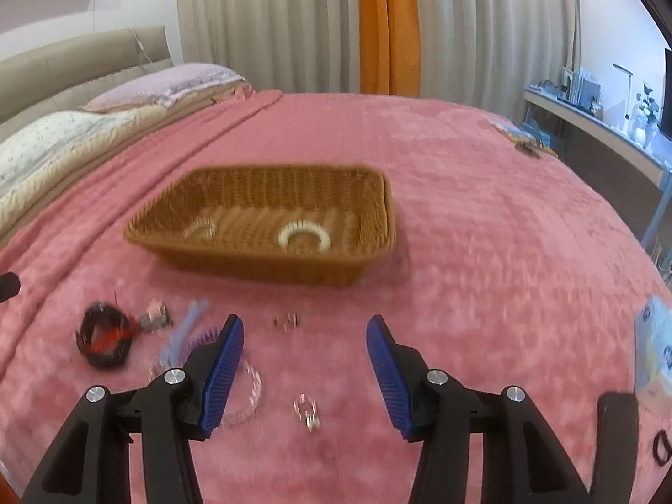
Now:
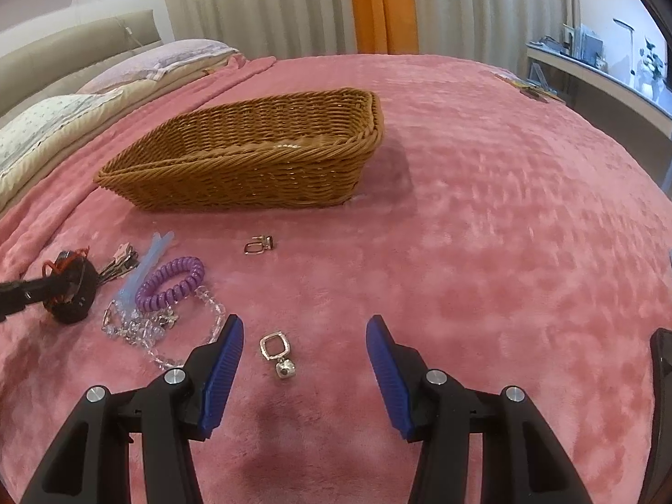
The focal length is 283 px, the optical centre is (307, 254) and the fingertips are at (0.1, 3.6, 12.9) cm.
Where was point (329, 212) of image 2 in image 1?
[343, 293]
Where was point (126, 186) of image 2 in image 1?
[159, 248]
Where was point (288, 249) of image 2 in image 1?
[311, 327]
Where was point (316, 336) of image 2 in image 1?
[336, 400]
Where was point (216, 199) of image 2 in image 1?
[243, 270]
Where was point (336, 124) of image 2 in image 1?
[347, 200]
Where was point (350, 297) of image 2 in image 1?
[360, 370]
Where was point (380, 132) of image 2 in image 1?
[392, 240]
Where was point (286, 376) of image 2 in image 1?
[313, 429]
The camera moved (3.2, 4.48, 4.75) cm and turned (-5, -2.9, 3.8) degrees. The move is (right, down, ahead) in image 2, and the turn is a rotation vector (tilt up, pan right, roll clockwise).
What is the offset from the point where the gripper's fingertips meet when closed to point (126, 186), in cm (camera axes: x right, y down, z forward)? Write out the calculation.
In image 1: (159, 248)
Lens distortion: too large to triangulate
Estimated depth ≈ 22.0 cm
Right of the camera ≈ -16.9 cm
Down from the camera ≈ -6.4 cm
Offset = (right, down, depth) - fingertips = (-16.9, -6.4, 22.0) - (0.1, 3.6, 12.9) = (-17.0, -10.0, 9.1) cm
Between the fingers? no
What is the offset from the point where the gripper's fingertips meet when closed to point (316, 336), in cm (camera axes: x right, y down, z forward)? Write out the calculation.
In image 1: (336, 400)
Lens distortion: too large to triangulate
Estimated depth ≈ 14.5 cm
Right of the camera ≈ 0.5 cm
Down from the camera ≈ 4.4 cm
Offset = (right, down, depth) - fingertips = (0.5, 4.4, 14.5) - (0.1, 3.6, 12.9) = (0.4, 0.8, 1.6) cm
Between the fingers? maybe
